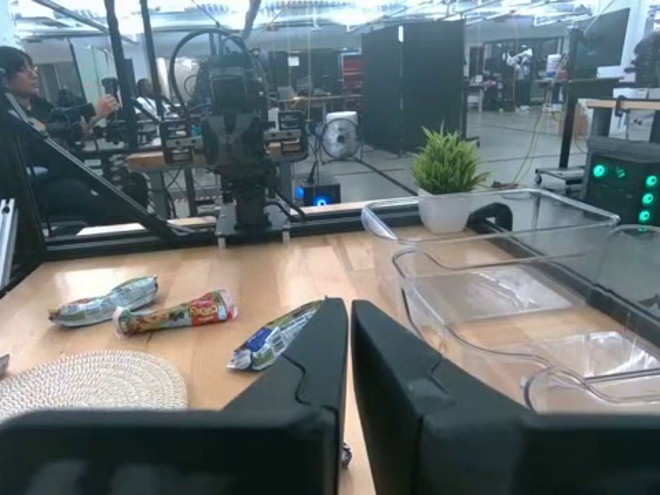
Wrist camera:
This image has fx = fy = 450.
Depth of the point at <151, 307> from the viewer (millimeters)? 542 millimeters
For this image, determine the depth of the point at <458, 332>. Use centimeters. 45.9 centimeters
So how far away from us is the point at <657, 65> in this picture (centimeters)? 333.0 centimeters
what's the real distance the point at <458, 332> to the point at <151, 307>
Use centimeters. 36.0 centimeters
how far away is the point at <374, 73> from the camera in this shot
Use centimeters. 481.6 centimeters
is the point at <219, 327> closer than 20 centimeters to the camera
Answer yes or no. no
